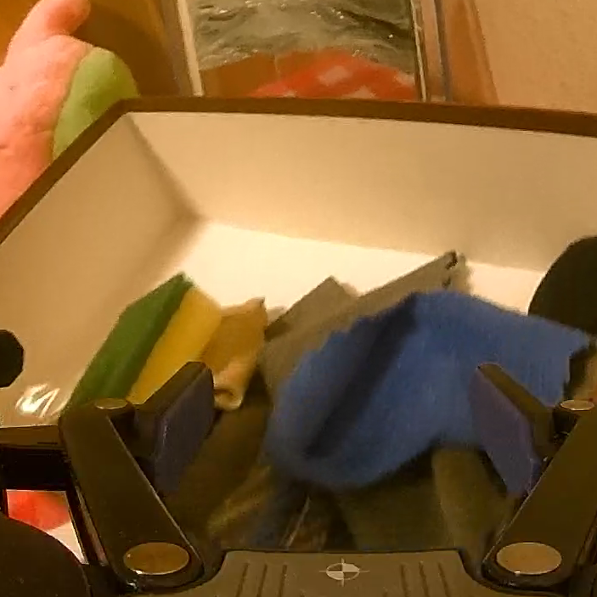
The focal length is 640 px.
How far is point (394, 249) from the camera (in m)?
0.409
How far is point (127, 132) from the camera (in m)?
0.430
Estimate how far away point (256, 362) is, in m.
0.334
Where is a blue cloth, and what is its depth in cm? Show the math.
Position in the image: (383, 392)
Endpoints: (266, 449), (549, 321)
Size in pixels = √((549 - 266)² + (449 - 321)²) = 311 px
Physical size ≈ 13.1 cm
Distance = focal length · physical size / size in pixels = 640 · 13.1 / 311 = 27.0 cm
